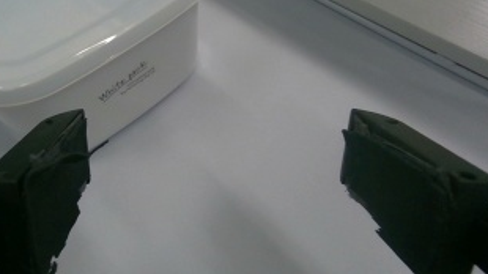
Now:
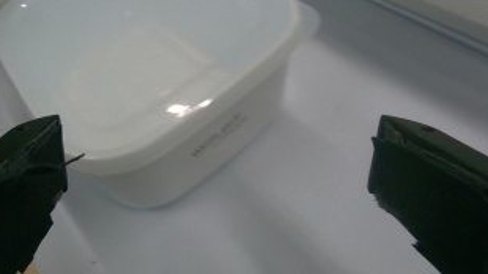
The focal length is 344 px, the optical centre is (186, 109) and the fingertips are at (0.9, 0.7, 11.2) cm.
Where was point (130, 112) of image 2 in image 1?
[33, 51]
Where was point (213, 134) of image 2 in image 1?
[120, 80]
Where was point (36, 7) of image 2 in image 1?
out of view
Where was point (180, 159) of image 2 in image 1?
[86, 101]
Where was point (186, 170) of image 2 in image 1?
[96, 119]
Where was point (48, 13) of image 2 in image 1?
out of view
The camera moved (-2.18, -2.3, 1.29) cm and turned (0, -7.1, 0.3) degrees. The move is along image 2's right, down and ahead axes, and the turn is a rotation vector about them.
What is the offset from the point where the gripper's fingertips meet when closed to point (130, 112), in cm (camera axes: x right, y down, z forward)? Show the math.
In image 1: (33, 51)
Lens distortion: small
Without the rotation = (33, 51) rotated by (0, 7.1, -0.3) degrees = (81, 54)
Shift in y = 54 - 112 = -58 px
Pixels from centre = 54 - 109 = -55 px
Depth = (focal length * move down - pixels from centre * move ahead) / shift = (344 * (-2.3) - (-55) * 1.29) / (-58) = (-791.2 - (-70.95)) / (-58) = -720.25 / (-58) = 12.4 cm
Right of the camera = (x - centre x) * depth / focal length = (130 - 186) * 12.4 / 344 = -2.0 cm
Down from the camera = (y - centre y) * depth / focal length = (112 - 109) * 12.4 / 344 = 0.1 cm
From the fingertips = (right, down, depth) - fingertips = (-2.0, 0.1, 12.4) - (0.9, 0.7, 11.2) = (-2.9, -0.6, 1.2) cm
Between the fingers? maybe
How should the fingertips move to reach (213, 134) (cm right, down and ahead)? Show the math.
In image 1: (120, 80)
Lens distortion: small
Without the rotation = (120, 80) rotated by (0, 7.1, -0.3) degrees = (163, 81)
Shift in y = 81 - 134 = -53 px
Pixels from centre = 81 - 109 = -28 px
Depth = (focal length * move down - pixels from centre * move ahead) / shift = (344 * (-2.3) - (-28) * 1.29) / (-53) = (-791.2 - (-36.12)) / (-53) = -755.08 / (-53) = 14.2 cm
Right of the camera = (x - centre x) * depth / focal length = (213 - 186) * 14.2 / 344 = 1.1 cm
Down from the camera = (y - centre y) * depth / focal length = (134 - 109) * 14.2 / 344 = 1.0 cm
From the fingertips = (right, down, depth) - fingertips = (1.1, 1.0, 14.2) - (0.9, 0.7, 11.2) = (0.2, 0.3, 3.0) cm
Between the fingers? no
